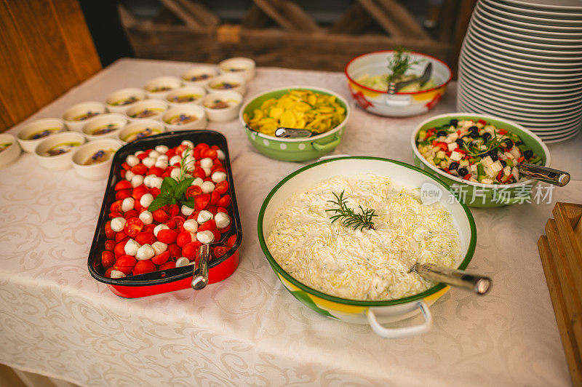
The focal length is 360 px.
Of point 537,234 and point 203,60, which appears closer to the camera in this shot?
point 537,234

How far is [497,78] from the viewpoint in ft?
3.72

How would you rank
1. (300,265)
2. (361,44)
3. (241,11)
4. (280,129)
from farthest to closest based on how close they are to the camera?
(241,11)
(361,44)
(280,129)
(300,265)

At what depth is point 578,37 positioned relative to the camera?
39.0 inches

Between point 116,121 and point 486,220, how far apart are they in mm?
1357

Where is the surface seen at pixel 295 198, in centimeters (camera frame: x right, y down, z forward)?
(1, 1, 95)

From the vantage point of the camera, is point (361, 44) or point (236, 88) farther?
point (361, 44)

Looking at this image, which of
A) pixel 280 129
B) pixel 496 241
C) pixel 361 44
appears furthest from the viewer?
pixel 361 44

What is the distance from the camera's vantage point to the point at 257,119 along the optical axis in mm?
1234

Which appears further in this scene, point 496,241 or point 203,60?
point 203,60

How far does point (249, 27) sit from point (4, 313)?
3.11 m

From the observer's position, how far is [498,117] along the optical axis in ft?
3.89

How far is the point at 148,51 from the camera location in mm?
3721

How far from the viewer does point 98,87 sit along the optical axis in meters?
1.74

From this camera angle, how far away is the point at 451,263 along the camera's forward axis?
754 millimetres

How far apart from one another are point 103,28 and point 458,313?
205cm

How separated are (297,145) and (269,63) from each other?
252 centimetres

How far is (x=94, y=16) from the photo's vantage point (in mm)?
1795

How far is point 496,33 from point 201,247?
1058 millimetres

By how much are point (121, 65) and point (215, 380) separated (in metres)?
1.74

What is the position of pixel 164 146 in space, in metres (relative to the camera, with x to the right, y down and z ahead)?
(-0.41, -0.15, 1.17)

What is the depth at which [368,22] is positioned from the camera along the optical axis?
325cm

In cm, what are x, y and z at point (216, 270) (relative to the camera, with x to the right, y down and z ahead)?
(-17, 17, 81)
